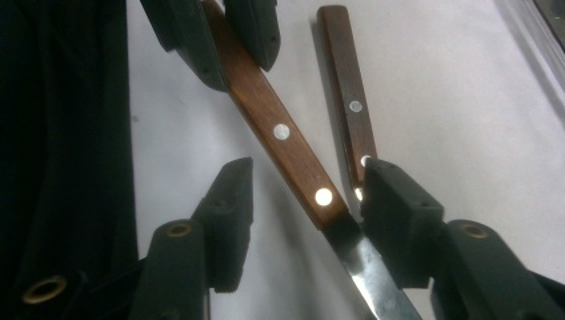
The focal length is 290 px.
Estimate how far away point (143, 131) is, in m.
0.128
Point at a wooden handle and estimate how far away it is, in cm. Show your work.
Position in the image: (253, 96)
Opposite edges: (249, 125), (281, 104)
Size in pixels = sqrt((281 - 249)^2 + (125 - 104)^2) = 38 px
Real size ≈ 1.4 cm
Depth = focal length * real size / size in pixels = 290 * 1.4 / 38 = 10.7 cm
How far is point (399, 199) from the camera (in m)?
0.072
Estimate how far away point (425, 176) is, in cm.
13.8
